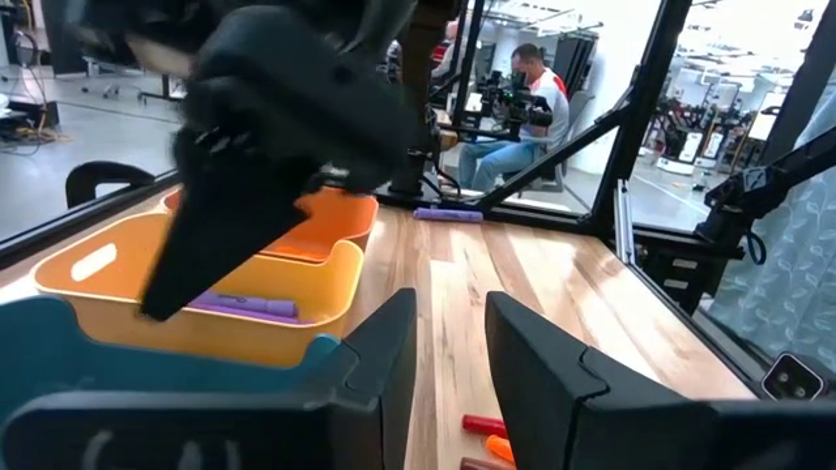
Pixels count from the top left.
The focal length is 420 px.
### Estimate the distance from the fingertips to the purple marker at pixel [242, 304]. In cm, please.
Around 31.0 cm

